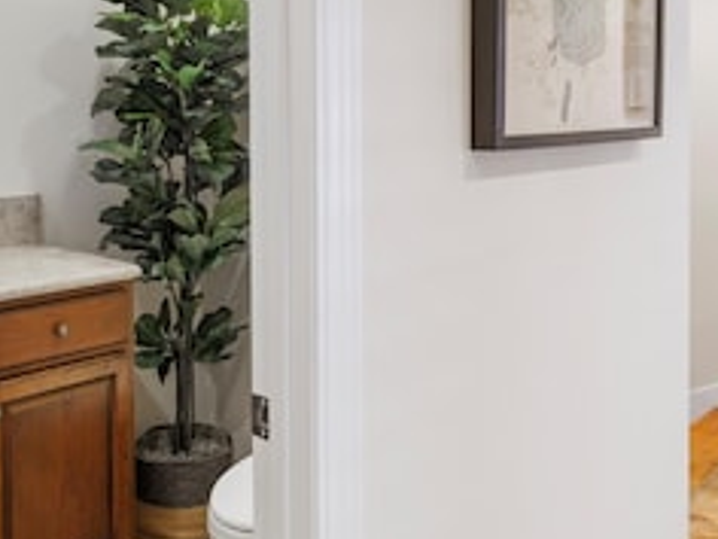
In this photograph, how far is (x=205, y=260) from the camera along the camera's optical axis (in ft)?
8.55

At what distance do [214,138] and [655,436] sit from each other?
1448 millimetres

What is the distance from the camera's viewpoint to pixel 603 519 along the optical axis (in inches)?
71.6

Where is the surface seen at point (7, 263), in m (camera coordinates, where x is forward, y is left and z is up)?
(2.39, 1.00, 0.02)

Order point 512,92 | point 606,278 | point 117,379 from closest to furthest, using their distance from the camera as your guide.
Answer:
1. point 512,92
2. point 606,278
3. point 117,379

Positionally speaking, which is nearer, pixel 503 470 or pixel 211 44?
pixel 503 470

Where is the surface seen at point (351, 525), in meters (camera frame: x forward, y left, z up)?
(1.21, 0.02, -0.33)

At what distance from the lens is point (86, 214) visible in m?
2.84

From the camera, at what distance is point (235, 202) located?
2.66m

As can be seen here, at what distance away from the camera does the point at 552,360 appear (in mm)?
1612

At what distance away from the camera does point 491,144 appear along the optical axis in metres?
1.33

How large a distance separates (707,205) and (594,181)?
10.2ft

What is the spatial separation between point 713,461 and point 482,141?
264cm

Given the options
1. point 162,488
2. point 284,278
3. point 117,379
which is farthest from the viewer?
point 162,488

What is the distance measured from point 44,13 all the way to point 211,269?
99 cm

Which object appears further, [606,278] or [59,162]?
[59,162]

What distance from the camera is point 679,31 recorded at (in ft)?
6.20

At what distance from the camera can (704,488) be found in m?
3.30

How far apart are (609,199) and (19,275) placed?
4.82ft

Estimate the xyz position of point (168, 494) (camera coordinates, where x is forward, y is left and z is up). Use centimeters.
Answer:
(281, 61, -69)

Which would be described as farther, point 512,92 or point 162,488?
point 162,488

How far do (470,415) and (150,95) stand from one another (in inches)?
62.6

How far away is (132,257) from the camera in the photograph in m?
2.90
